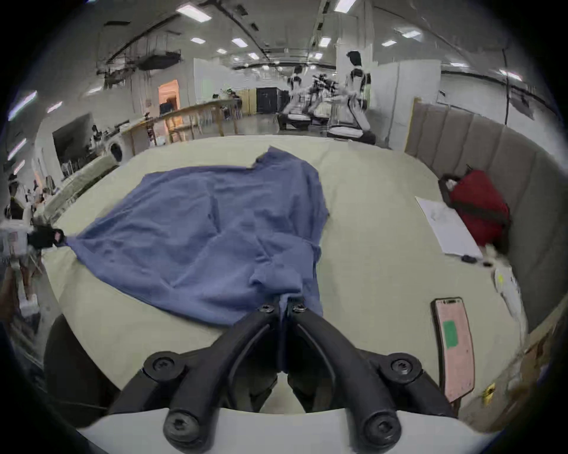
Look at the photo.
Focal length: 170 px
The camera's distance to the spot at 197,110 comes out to 142.2 centimeters.
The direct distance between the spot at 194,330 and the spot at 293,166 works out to 40.1 centimeters.
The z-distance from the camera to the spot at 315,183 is 38.4 centimeters.
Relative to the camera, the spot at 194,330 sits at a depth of 15.9 centimeters.
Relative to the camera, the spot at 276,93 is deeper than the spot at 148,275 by 592.6 centimeters.
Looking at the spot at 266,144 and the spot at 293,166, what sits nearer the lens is the spot at 293,166.
